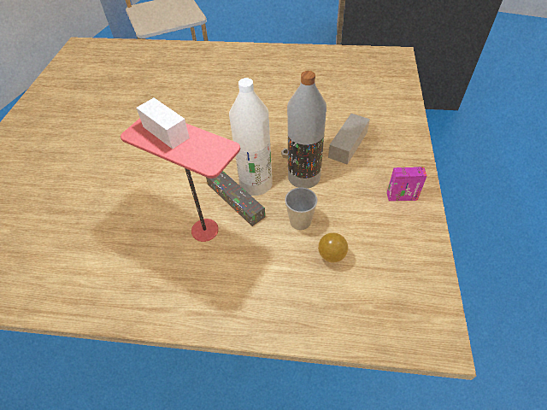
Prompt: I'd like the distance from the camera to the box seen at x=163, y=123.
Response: About 702 millimetres.

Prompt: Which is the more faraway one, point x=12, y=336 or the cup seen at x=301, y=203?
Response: Point x=12, y=336.

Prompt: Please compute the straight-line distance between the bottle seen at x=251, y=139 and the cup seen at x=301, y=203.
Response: About 201 millimetres.

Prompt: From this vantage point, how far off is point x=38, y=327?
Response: About 830 millimetres.

